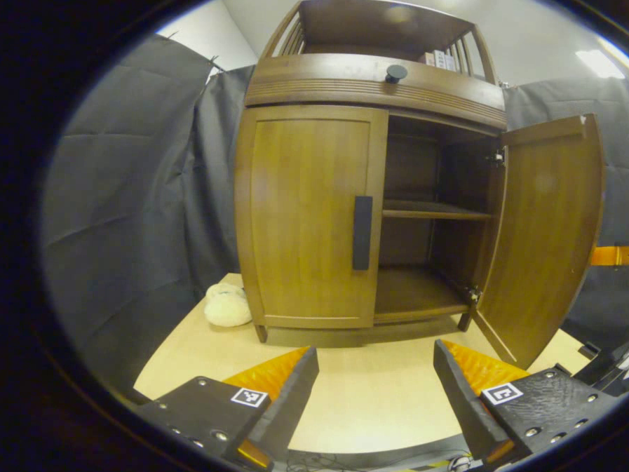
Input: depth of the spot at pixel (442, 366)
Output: Around 3.8in.
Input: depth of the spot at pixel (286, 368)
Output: Around 4.2in.
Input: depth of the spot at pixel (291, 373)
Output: Around 4.0in.
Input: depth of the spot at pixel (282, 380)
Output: Around 3.8in.
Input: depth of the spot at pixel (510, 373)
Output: Around 2.3in.
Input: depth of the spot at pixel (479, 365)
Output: Around 3.0in.
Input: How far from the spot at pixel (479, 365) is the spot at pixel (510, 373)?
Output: Around 0.8in.
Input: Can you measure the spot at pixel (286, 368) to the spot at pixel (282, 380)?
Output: Around 0.4in.
